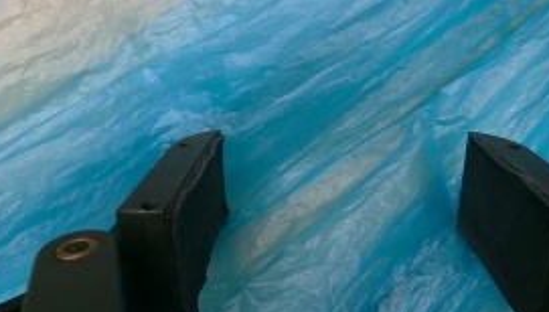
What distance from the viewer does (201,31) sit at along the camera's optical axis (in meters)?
0.115

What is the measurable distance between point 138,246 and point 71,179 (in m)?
0.040

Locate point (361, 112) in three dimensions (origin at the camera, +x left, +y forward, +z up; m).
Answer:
(-0.022, 0.108, 0.011)

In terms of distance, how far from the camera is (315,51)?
113mm

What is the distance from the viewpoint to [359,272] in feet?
0.308

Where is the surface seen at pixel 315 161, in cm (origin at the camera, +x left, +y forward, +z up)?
(-1.0, 10.3, -0.1)

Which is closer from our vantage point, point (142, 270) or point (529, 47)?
point (142, 270)

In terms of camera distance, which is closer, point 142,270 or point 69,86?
point 142,270

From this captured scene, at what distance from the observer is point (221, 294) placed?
96 mm

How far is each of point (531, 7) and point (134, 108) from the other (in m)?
0.112

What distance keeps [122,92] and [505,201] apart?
88 millimetres

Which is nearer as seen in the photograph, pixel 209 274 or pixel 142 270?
pixel 142 270

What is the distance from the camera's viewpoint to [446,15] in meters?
0.117

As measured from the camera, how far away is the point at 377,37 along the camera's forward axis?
0.377ft

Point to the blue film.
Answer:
[335, 104]

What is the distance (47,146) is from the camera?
0.338 ft

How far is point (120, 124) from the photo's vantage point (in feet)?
0.348
